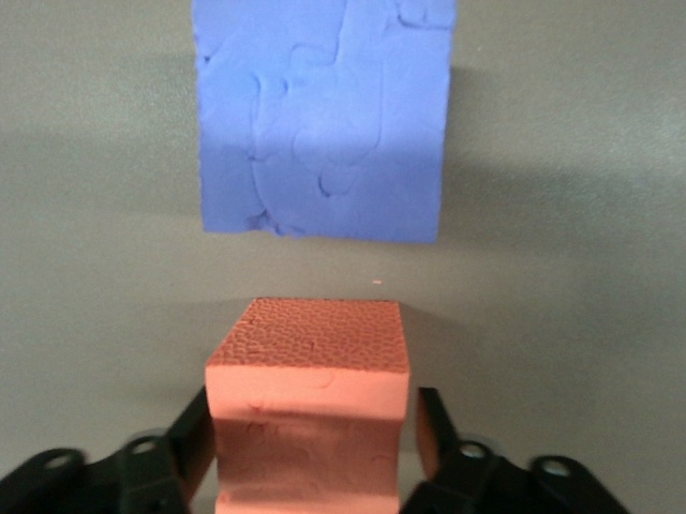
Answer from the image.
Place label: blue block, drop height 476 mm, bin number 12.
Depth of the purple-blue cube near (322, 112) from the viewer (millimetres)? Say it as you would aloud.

one hundred one millimetres

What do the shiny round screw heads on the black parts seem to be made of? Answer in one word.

Metal

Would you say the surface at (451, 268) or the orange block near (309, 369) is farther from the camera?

the surface at (451, 268)

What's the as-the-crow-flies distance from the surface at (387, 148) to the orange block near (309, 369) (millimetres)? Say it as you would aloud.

sixty-six millimetres

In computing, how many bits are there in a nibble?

Four bits

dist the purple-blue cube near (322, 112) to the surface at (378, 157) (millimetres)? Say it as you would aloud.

eighteen millimetres

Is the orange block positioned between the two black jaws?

Yes, the orange block is between the two black jaws.

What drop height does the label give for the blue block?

476 mm

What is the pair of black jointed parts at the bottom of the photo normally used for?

Gripping and holding objects

